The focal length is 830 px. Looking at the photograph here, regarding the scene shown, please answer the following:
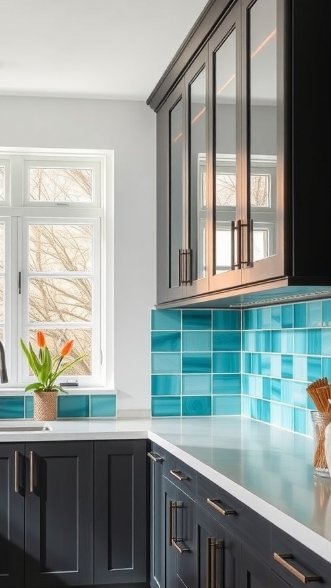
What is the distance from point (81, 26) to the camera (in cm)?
336

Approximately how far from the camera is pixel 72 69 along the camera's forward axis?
153 inches

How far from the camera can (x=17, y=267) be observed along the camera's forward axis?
445 centimetres

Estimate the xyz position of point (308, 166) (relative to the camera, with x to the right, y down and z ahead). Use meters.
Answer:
(0.39, -0.35, 2.27)

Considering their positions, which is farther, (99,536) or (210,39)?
(99,536)

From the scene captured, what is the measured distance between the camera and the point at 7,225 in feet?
14.6

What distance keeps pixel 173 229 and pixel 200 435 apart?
103cm

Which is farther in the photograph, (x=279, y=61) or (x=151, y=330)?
(x=151, y=330)

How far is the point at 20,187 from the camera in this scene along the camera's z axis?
4.47 metres

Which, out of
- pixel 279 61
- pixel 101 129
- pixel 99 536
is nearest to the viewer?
pixel 279 61

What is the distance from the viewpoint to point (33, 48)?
359 centimetres

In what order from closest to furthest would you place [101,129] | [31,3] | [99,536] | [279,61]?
[279,61] → [31,3] → [99,536] → [101,129]

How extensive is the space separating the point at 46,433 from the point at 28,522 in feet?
1.32

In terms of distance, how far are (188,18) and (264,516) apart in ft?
6.86

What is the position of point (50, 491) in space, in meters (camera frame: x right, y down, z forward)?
(-0.52, 0.88, 3.72)

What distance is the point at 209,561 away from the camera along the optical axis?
2516 mm

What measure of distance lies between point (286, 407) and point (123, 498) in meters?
0.86

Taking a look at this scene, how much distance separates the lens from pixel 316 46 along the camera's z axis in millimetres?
2279

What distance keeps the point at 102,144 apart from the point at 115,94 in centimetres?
27

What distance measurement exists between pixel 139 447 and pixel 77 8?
1877 millimetres

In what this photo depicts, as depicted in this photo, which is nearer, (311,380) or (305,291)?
(305,291)

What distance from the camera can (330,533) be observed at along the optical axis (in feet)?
5.32

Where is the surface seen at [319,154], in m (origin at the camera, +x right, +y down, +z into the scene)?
(0.42, -0.38, 2.27)
